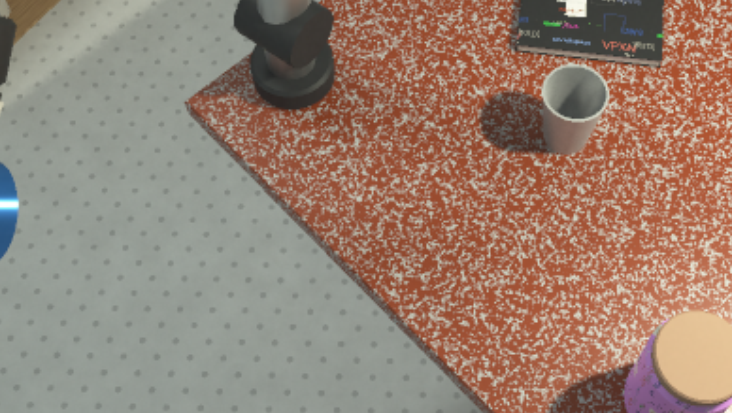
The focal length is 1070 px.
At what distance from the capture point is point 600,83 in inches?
42.49

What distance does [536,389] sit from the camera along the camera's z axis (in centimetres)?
103.6

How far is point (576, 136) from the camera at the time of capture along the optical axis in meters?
1.09

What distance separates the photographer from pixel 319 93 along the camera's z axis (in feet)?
3.83

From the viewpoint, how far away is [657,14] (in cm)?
119.7

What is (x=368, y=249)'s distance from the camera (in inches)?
43.54

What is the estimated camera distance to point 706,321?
0.91m

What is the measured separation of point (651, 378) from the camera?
2.991ft
